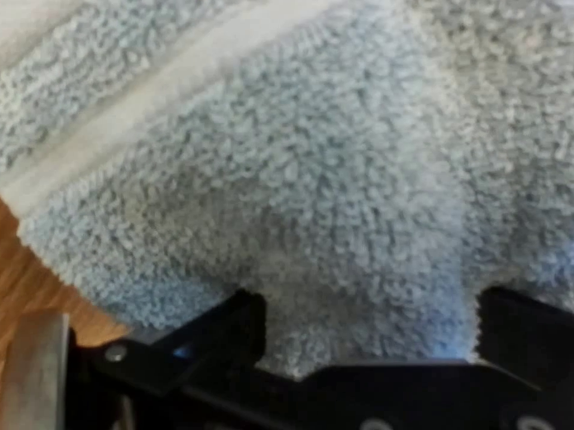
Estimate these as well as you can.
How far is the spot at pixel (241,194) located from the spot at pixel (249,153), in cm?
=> 1.2 cm.
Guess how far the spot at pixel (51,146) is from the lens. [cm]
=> 10.8 cm.
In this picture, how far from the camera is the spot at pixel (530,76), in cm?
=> 10.6 cm.
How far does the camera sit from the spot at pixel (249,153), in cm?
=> 10.6 cm.
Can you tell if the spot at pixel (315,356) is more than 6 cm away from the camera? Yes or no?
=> Yes.
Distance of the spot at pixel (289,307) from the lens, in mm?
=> 131 mm.
